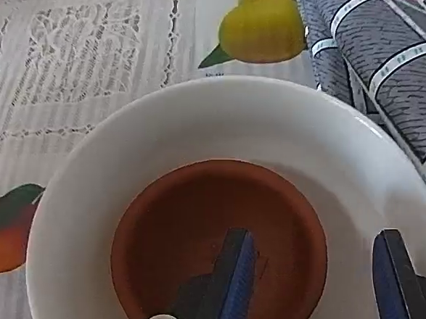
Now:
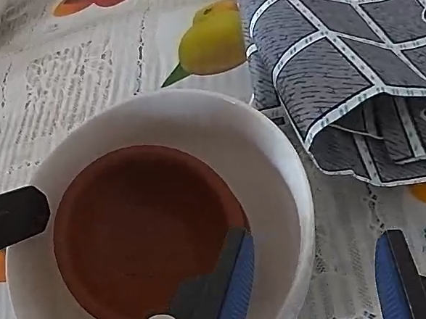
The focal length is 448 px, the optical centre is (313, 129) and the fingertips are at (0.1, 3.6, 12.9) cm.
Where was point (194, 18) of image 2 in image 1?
out of view
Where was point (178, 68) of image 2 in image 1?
[218, 50]
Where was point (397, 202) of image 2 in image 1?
out of view
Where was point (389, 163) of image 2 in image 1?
out of view
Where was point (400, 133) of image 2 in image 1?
out of view
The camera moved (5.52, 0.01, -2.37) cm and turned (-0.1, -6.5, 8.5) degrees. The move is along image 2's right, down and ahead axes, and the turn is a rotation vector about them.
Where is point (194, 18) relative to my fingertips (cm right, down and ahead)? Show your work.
Match in image 1: out of view, so can't triangulate
Depth by eye ≈ 29.1 cm
Right of the camera ≈ -8.1 cm
Down from the camera ≈ -7.6 cm
From the fingertips = (right, down, depth) − fingertips = (-8.1, -7.6, 29.1) − (0.1, 3.6, 12.9) = (-8.2, -11.2, 16.2) cm
Between the fingers? no
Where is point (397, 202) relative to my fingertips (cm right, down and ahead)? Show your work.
Match in image 1: out of view, so can't triangulate
Depth by eye ≈ 19.8 cm
Right of the camera = (x − centre x) × depth ÷ focal length = (397 − 313) × 19.8 ÷ 448 = 3.7 cm
Down from the camera = (y − centre y) × depth ÷ focal length = (202 − 129) × 19.8 ÷ 448 = 3.2 cm
From the fingertips = (right, down, depth) − fingertips = (3.7, 3.2, 19.8) − (0.1, 3.6, 12.9) = (3.6, -0.4, 6.9) cm
Between the fingers? no
